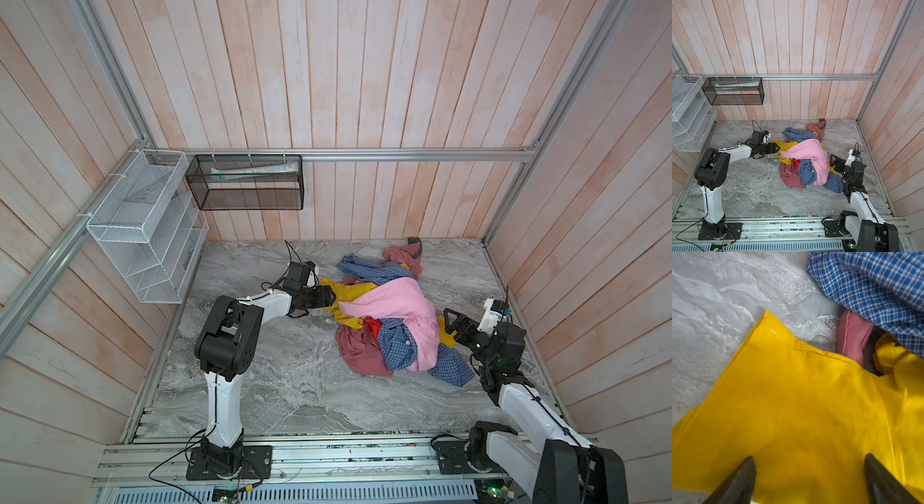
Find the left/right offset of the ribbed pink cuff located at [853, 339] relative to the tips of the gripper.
44 mm right
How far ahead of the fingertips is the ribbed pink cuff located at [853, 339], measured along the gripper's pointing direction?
75 mm
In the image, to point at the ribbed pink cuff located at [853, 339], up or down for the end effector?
up
